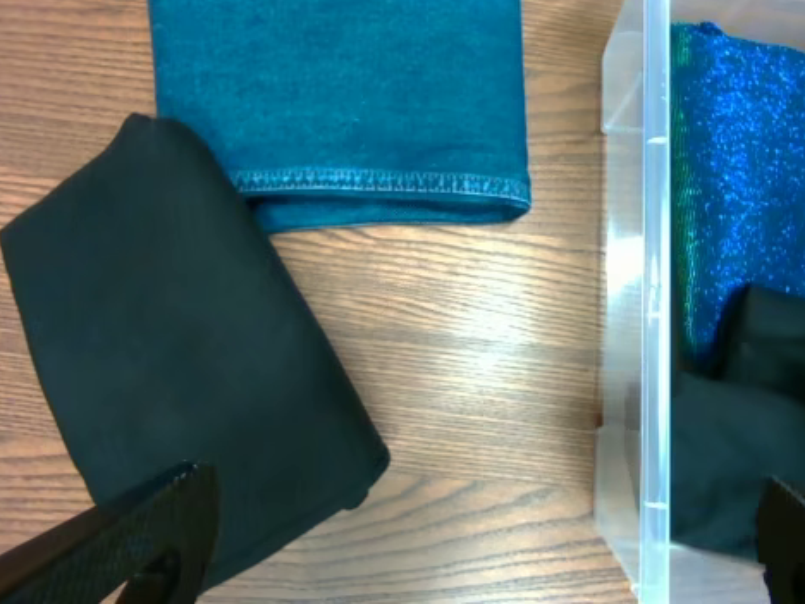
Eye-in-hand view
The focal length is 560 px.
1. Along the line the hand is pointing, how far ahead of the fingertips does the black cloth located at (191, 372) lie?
Roughly 0.177 metres.
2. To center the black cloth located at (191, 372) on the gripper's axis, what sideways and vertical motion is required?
Left 0.157 metres, down 0.095 metres.
